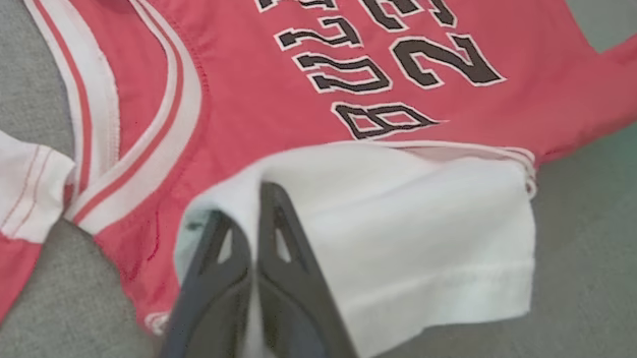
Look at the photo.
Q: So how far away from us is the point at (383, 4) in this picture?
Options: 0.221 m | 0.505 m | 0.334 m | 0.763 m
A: 0.334 m
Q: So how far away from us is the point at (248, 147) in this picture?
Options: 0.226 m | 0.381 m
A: 0.226 m
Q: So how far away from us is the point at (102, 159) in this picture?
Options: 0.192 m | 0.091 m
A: 0.192 m
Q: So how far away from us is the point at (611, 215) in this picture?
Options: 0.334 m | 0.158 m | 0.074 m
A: 0.334 m
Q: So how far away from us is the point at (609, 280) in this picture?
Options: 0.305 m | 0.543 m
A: 0.305 m
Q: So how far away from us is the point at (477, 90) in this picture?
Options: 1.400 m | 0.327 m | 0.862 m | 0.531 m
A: 0.327 m
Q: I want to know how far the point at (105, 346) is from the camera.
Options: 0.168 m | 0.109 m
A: 0.168 m
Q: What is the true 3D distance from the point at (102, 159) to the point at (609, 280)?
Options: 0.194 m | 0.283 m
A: 0.283 m
